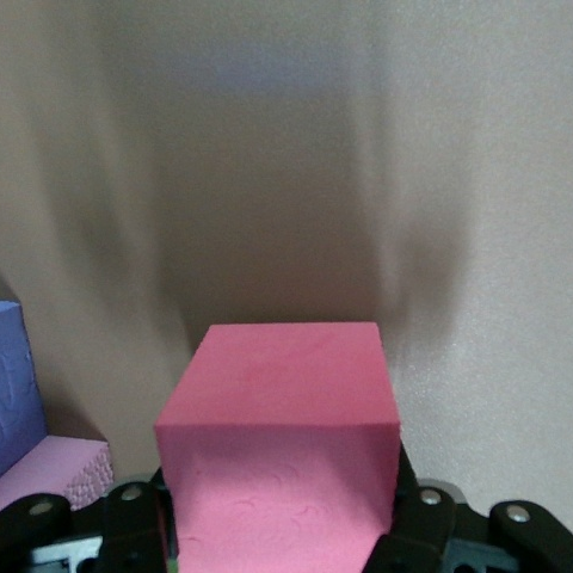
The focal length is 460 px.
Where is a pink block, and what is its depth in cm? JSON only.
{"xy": [277, 426], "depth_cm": 10.9}
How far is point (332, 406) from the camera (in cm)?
11.5
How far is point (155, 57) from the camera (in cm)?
14.6
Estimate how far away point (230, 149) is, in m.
0.153
